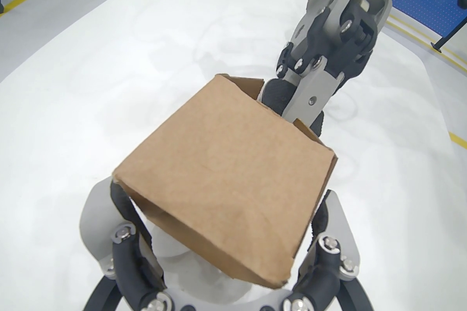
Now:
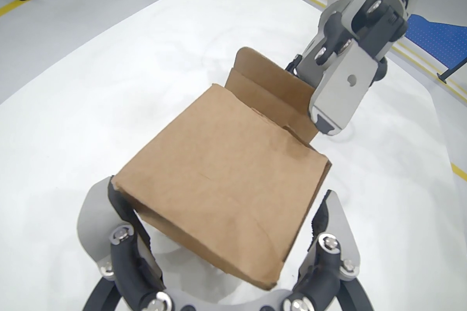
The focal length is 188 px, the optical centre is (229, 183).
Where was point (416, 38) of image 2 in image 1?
[406, 8]
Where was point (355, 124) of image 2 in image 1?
[353, 100]
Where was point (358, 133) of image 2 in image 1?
[358, 109]
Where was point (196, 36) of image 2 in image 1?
[183, 28]
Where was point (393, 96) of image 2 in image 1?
[390, 68]
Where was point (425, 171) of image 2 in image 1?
[429, 141]
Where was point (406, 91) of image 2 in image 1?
[403, 62]
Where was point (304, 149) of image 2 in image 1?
moved
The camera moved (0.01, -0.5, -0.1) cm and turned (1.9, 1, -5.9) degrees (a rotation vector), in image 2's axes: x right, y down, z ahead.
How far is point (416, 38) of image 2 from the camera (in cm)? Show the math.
Match in image 1: (406, 8)
Lens distortion: too large to triangulate
Depth ≈ 207.7 cm
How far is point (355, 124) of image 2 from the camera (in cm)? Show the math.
Match in image 1: (353, 100)
Lens distortion: small
Without the rotation = (353, 100) rotated by (-1.9, -1, 5.9) degrees = (354, 121)
Disparity in y = 121 - 124 = -3 px, too small to triangulate
Depth ≈ 28.2 cm
